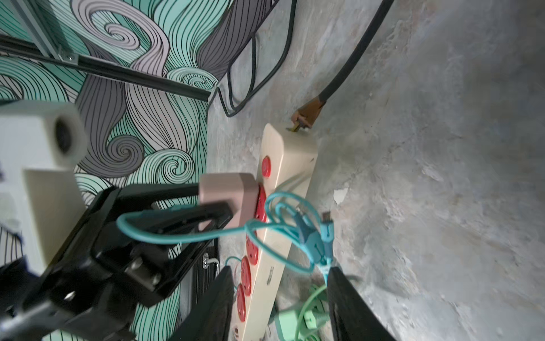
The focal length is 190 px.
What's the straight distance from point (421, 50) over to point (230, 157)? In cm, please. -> around 40.6 centimeters
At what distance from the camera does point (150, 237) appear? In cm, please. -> around 12.1 centimeters
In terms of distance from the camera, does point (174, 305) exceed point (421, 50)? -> yes
